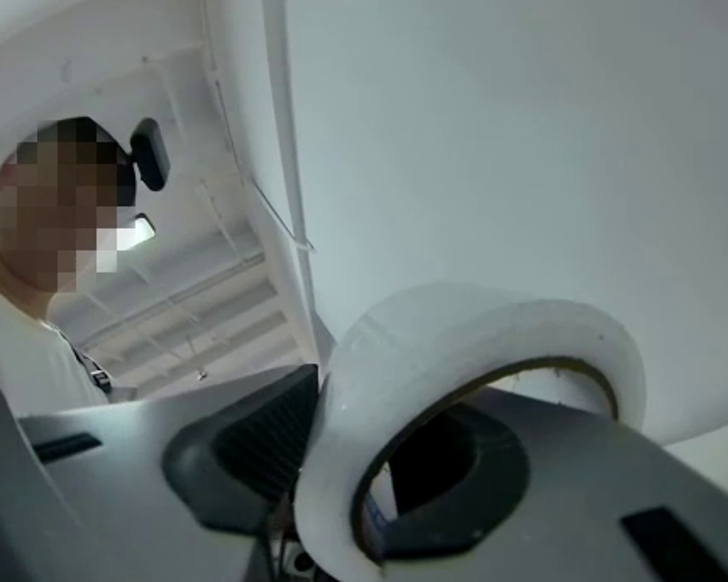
> What distance separates pixel <559, 90> from the camera? Measure in cm.
23.2 cm
> Out of pixel <317, 337> and pixel <190, 149>, which one is the farther away?
pixel <317, 337>
> Give the depth of pixel <231, 144> relative to the camera. Measure in cm.
183.2 cm
> Depth of pixel <393, 273> from the viewer? Measure in cm.
91.3 cm
> Pixel <485, 263> — depth? Measure in cm.
53.9 cm
